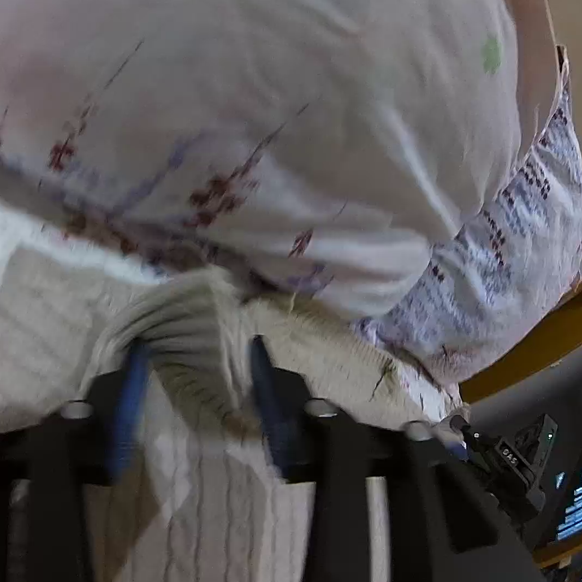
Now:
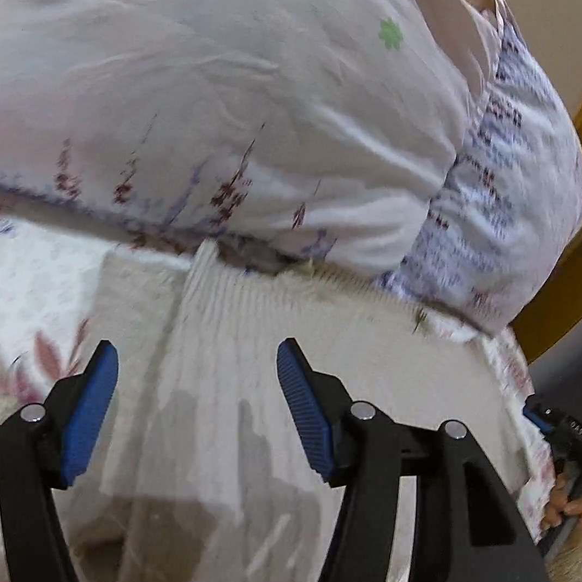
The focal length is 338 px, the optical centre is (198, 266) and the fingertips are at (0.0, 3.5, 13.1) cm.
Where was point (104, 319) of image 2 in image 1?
out of view
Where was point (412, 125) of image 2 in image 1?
[468, 169]
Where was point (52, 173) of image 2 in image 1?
out of view
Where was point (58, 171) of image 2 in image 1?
out of view
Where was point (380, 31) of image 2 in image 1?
[485, 45]
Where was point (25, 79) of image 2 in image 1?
out of view
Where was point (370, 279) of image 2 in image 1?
[349, 322]
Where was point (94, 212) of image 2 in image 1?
[23, 173]
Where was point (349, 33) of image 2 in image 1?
[455, 28]
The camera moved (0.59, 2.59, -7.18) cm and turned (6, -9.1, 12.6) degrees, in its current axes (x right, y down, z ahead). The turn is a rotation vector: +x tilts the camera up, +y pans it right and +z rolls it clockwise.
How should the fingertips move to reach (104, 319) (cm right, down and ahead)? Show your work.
Same point in image 1: out of view, so can't triangulate
Estimated depth ~ 18.2 cm
Right of the camera ~ -5.3 cm
Down from the camera ~ 2.9 cm
Offset = (right, down, depth) - fingertips = (-5.3, 2.9, 18.2) - (0.0, 3.5, 13.1) = (-5.3, -0.6, 5.1) cm
Between the fingers? no
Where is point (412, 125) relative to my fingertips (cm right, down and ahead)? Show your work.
Same point in image 1: (468, 169)
Lens distortion: too large to triangulate
Estimated depth ~ 20.0 cm
Right of the camera ~ 16.1 cm
Down from the camera ~ -10.6 cm
Offset = (right, down, depth) - fingertips = (16.1, -10.6, 20.0) - (0.0, 3.5, 13.1) = (16.1, -14.1, 6.9) cm
Between the fingers? no
